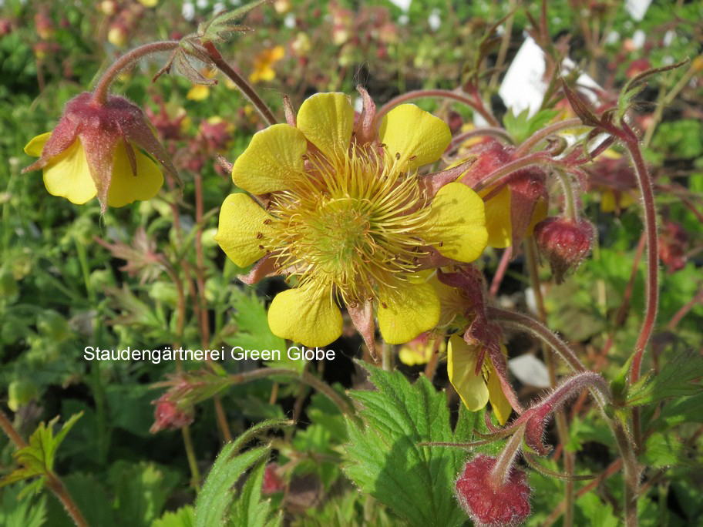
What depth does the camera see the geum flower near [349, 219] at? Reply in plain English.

Roughly 121 mm.

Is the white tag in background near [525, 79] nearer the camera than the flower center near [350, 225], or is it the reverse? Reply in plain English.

Closer: the flower center

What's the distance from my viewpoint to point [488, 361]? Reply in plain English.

The camera is 122 mm from point [488, 361].

